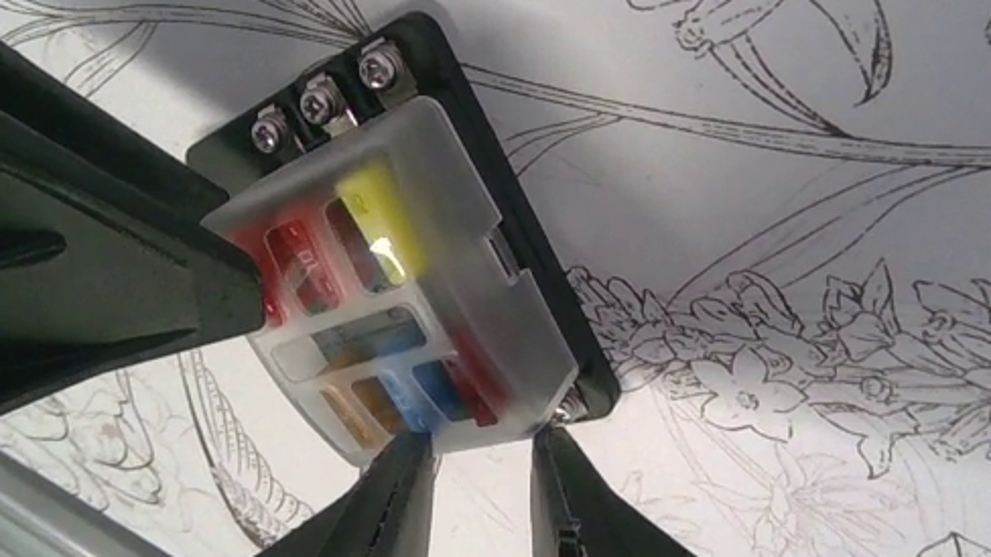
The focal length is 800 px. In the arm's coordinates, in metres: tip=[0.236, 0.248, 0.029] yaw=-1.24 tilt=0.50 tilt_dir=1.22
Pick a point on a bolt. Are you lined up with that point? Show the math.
Bolt: at (382, 68)
Going straight down, the gripper lands at: (459, 444)
Offset right in the picture ≈ -0.023 m
Offset up in the picture ≈ 0.062 m
Picture right, in the arm's axes = (cos(yaw), sin(yaw)) = (cos(-1.24), sin(-1.24)) = (0.325, -0.946)
Picture up, in the arm's axes = (-sin(yaw), cos(yaw)) = (0.946, 0.325)
Move = offset right × picture right + offset up × picture up = -0.023 × (0.325, -0.946) + 0.062 × (0.946, 0.325) = (0.051, 0.042) m
Goal = tip + move = (0.236, 0.248) + (0.051, 0.042) = (0.287, 0.290) m
Distance to move = √(0.051² + 0.042²) = 0.066 m
Lined up (within 0.02 m)? 0.066 ≥ 0.02, so no
